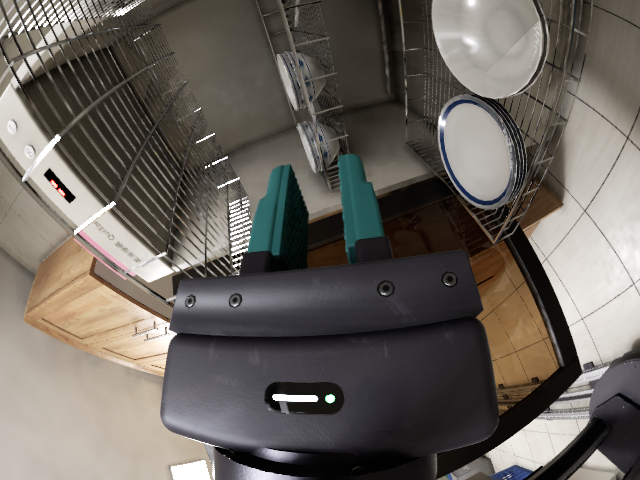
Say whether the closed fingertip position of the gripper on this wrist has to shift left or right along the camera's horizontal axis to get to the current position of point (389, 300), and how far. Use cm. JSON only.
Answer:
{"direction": "right", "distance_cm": 1.7}

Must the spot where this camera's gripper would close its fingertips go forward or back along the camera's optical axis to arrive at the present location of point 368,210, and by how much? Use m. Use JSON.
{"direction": "back", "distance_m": 0.041}

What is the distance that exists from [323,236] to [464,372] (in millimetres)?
424

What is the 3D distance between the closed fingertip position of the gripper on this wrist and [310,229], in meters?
0.349

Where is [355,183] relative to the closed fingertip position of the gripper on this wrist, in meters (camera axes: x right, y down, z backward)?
(0.013, 0.005, 0.032)

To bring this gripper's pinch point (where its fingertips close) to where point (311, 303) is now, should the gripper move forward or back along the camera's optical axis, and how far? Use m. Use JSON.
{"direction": "back", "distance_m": 0.064}

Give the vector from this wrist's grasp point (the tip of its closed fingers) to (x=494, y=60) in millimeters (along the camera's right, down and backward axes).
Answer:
(233, -213, -82)

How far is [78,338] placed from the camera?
786 millimetres

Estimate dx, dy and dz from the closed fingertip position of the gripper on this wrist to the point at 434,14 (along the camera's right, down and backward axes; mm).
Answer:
(157, -284, -86)

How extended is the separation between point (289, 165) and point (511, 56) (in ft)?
1.095

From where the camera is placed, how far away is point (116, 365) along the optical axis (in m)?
1.180

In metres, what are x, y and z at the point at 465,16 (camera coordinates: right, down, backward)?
(0.199, -0.306, -0.197)

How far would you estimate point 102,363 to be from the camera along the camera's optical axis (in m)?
1.064

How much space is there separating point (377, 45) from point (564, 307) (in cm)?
118.7

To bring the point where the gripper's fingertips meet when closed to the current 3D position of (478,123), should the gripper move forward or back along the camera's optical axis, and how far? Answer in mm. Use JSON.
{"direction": "forward", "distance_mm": 180}

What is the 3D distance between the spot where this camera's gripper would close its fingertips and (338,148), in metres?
0.398

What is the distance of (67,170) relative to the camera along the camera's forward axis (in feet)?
0.797

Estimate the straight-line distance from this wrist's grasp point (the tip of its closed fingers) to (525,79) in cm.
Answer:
26.6

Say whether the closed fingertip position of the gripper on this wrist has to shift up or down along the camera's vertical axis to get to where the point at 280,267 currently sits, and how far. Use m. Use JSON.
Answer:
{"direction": "down", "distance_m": 0.038}

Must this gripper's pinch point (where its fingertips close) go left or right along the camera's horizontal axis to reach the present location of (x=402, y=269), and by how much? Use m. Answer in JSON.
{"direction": "right", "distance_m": 0.021}
